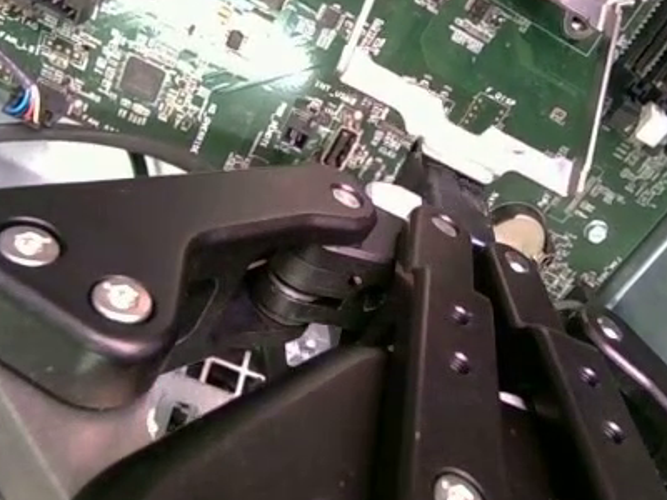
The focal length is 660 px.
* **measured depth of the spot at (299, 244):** 107 mm
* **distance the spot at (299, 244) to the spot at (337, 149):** 86 mm
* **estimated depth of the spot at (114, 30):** 186 mm
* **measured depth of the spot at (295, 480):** 66 mm
